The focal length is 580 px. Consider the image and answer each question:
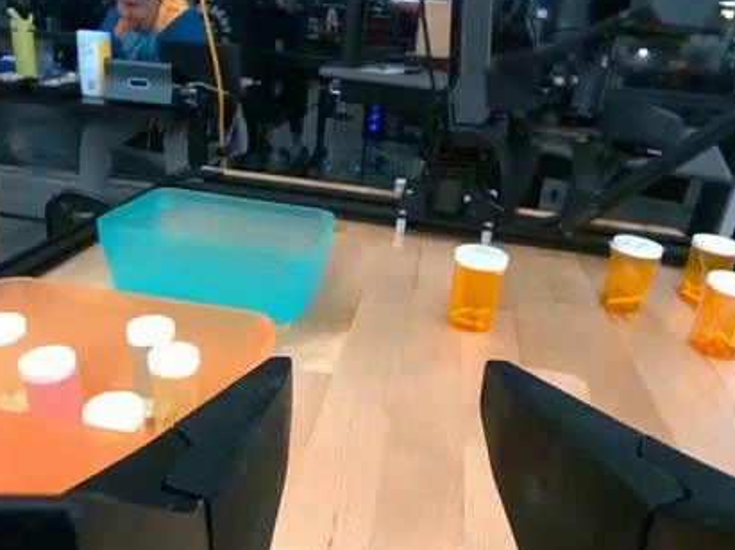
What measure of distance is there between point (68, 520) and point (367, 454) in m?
0.321

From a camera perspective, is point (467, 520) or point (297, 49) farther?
point (297, 49)

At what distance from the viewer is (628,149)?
0.480 metres

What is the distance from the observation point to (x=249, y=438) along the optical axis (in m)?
0.074

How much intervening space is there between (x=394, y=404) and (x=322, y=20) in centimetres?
324.6

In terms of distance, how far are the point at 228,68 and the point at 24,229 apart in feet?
4.978

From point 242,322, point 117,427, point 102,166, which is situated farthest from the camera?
point 102,166

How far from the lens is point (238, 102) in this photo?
254.6cm

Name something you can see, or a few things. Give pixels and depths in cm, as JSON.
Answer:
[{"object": "person", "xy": [147, 15], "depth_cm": 239.9}]

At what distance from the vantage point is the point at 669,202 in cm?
101.6

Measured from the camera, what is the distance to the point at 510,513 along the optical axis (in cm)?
9.2

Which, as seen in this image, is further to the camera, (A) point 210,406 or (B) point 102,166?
(B) point 102,166

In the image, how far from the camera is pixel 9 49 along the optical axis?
252.2cm

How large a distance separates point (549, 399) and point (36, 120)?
13.221ft

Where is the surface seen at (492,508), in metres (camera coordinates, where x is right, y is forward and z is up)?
(0.067, 0.314, -0.127)

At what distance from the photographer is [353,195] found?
805 millimetres

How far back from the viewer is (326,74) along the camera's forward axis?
1.225 meters

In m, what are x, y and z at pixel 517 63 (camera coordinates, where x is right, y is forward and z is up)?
(0.119, 0.472, 0.169)
